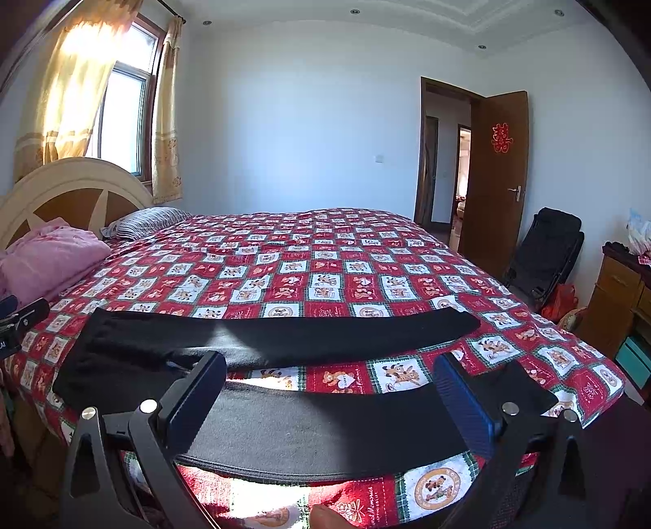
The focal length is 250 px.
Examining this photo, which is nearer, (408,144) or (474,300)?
(474,300)

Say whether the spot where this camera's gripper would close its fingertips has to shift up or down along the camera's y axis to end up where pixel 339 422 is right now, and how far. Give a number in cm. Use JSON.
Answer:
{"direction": "down", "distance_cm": 14.5}

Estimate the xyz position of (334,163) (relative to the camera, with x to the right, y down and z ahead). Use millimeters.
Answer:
(66, -1164, 2310)

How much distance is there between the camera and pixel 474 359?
35.3cm

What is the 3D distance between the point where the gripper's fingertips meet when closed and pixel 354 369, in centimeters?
27.2

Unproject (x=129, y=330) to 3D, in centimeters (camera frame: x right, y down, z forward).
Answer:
(-41.7, 10.6, 39.6)

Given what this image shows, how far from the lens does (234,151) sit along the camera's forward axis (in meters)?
2.152

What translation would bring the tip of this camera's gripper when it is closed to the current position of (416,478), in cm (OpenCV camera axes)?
(9.4, 17.6, 6.4)

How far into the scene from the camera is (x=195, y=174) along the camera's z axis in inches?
86.17

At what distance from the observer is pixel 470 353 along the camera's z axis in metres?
0.370

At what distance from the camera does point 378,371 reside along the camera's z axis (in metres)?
0.370

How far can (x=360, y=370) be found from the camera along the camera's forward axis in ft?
1.229

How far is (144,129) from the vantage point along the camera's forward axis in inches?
54.11

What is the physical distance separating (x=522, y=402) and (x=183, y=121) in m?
3.050

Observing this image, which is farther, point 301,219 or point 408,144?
point 408,144

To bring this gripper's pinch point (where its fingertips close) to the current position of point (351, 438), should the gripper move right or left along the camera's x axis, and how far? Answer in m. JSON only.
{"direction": "right", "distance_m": 0.027}

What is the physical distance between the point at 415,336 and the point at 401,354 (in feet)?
0.173

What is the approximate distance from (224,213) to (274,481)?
259.8 centimetres

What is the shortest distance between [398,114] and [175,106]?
7.005 ft

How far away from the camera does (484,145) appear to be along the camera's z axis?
2142 millimetres

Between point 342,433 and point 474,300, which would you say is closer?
point 342,433

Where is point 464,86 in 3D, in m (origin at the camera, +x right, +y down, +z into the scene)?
(1.566, -2.220, 1.883)

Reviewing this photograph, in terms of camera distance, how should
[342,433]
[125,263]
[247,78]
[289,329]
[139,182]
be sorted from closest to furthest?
[342,433]
[289,329]
[125,263]
[139,182]
[247,78]

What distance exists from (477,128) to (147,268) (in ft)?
10.957

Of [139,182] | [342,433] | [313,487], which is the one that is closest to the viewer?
[313,487]

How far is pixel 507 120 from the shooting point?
1659 mm

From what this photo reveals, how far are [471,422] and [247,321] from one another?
46.3cm
